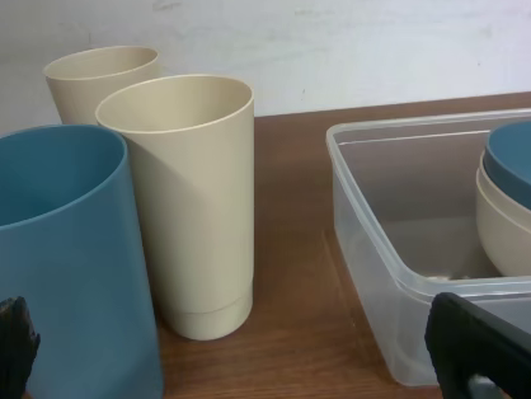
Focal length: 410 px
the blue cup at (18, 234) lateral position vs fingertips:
left 76 mm
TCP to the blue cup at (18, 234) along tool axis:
49 mm
